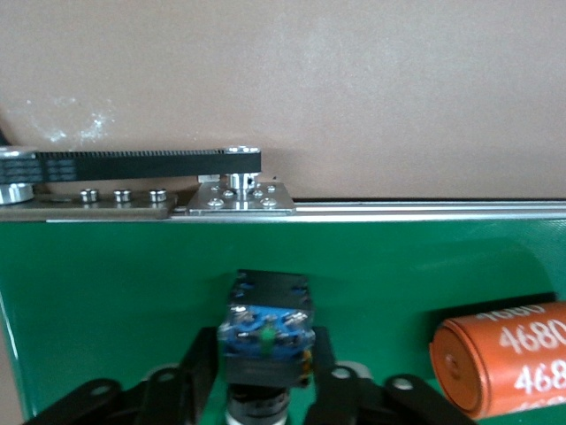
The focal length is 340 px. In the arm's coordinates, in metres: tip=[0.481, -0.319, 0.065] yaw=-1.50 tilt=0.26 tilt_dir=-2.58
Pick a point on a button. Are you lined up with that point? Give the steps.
Button: pixel (265, 333)
Going straight down, the gripper lands at: (264, 346)
Error right in the picture ~ 0.001 m
Error up in the picture ~ 0.026 m
Picture right, in the arm's axes = (cos(yaw), sin(yaw)) = (cos(-1.50), sin(-1.50)) = (0.071, -0.997)
Picture up, in the arm's axes = (-sin(yaw), cos(yaw)) = (0.997, 0.071)
Move = error right * picture right + error up * picture up = 0.001 * (0.071, -0.997) + 0.026 * (0.997, 0.071) = (0.026, 0.001) m
New position = tip + move = (0.481, -0.319) + (0.026, 0.001) = (0.507, -0.318) m
Length of the move = sqrt(0.026**2 + 0.001**2) = 0.026 m
Lined up (within 0.02 m)? 0.026 >= 0.02, so no
